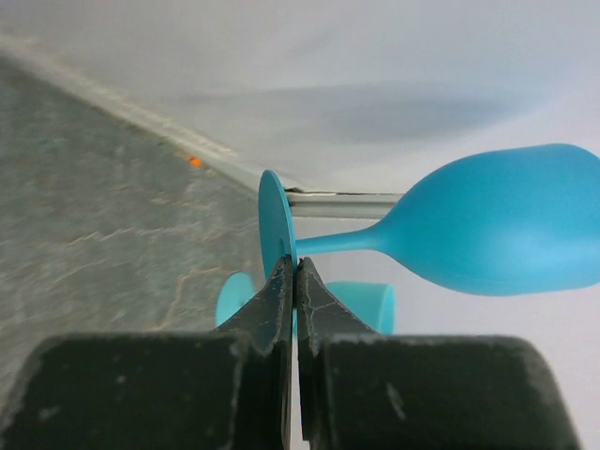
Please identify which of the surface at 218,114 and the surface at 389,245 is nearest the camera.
surface at 389,245
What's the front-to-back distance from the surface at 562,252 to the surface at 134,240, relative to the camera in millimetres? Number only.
111
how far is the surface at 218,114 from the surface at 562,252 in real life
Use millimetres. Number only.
226
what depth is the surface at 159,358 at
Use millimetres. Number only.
33
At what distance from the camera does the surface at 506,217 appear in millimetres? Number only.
165
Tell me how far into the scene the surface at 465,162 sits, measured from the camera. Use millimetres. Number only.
190
